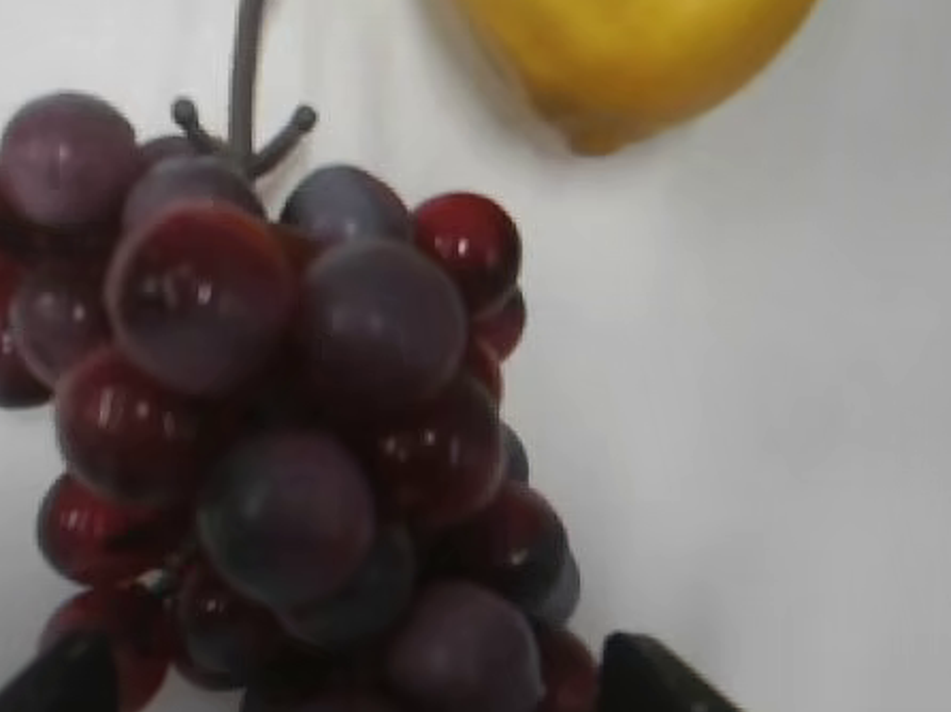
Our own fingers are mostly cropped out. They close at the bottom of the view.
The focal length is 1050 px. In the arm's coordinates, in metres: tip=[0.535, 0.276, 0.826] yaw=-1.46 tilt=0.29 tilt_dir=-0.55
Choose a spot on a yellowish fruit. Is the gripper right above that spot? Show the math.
Yellowish fruit: pixel (623, 45)
Where the gripper would land: (352, 704)
Gap right in the image ~ 0.039 m
Gap up in the image ~ 0.078 m
Image right, in the arm's axes = (cos(yaw), sin(yaw)) = (cos(-1.46), sin(-1.46)) = (0.111, -0.994)
Image up, in the arm's axes = (-sin(yaw), cos(yaw)) = (0.994, 0.111)
Move = gap right * image right + gap up * image up = 0.039 * (0.111, -0.994) + 0.078 * (0.994, 0.111) = (0.082, -0.030) m
New position = tip + move = (0.535, 0.276) + (0.082, -0.030) = (0.617, 0.246) m
Distance to move = sqrt(0.082**2 + (-0.030)**2) = 0.087 m
Lined up (within 0.02 m)? 0.087 >= 0.02, so no
